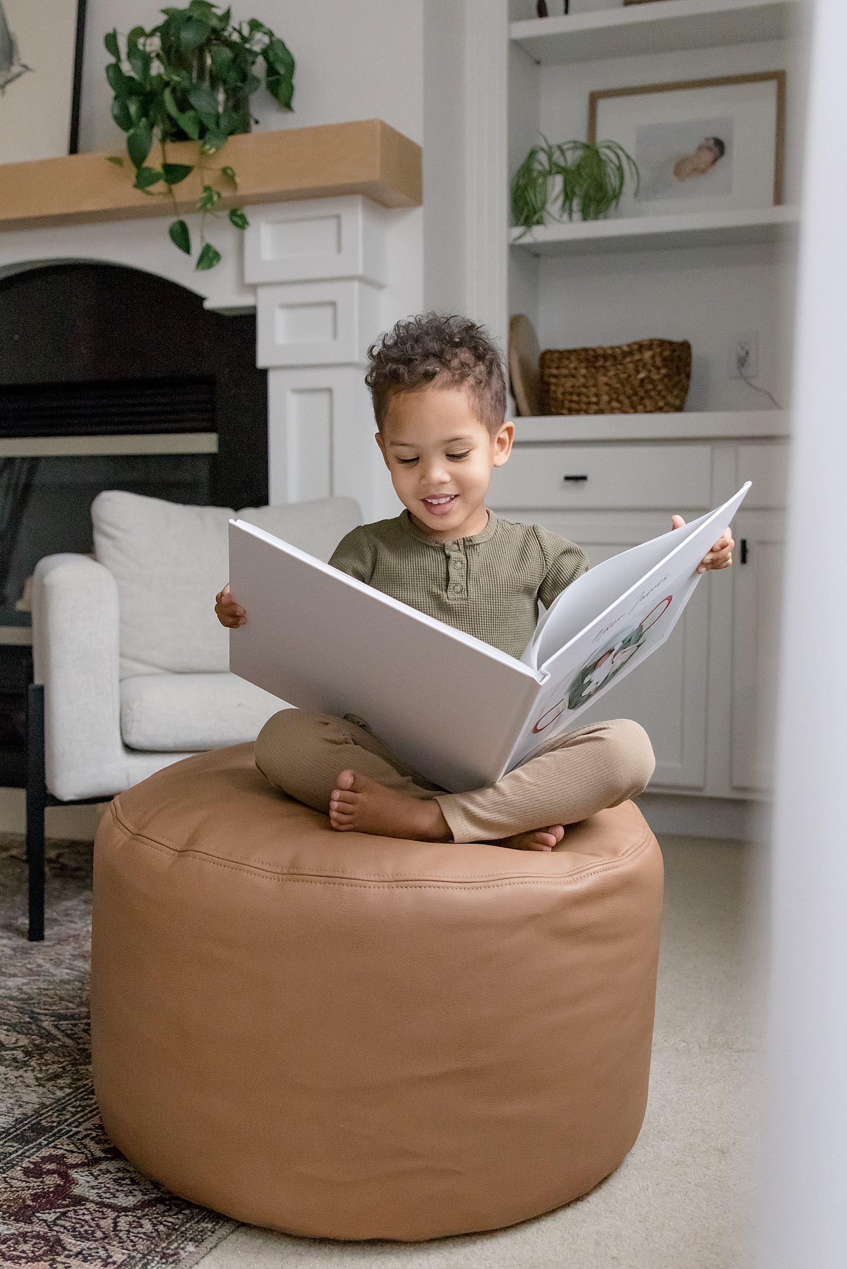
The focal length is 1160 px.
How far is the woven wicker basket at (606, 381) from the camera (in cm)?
259.4
